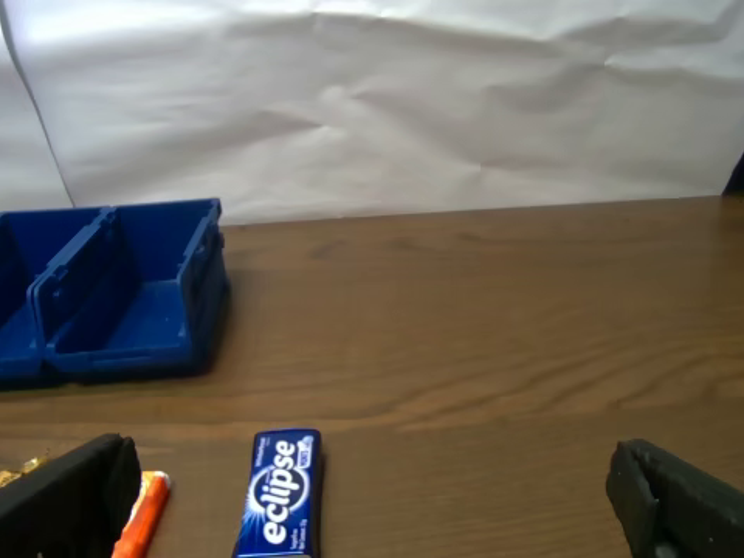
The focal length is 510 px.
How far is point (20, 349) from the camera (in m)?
0.405
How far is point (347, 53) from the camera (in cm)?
50.5
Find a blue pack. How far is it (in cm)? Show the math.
Location: (279, 495)
Endpoints: (248, 492), (322, 495)
Size in the image = √((322 - 248)² + (495 - 492)²) = 74 px
Actual size ≈ 3.9 cm
Distance = focal length × actual size / size in the image = 510 × 3.9 / 74 = 26.9 cm
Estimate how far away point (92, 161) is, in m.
0.544
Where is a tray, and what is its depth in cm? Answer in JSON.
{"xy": [56, 303], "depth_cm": 34.8}
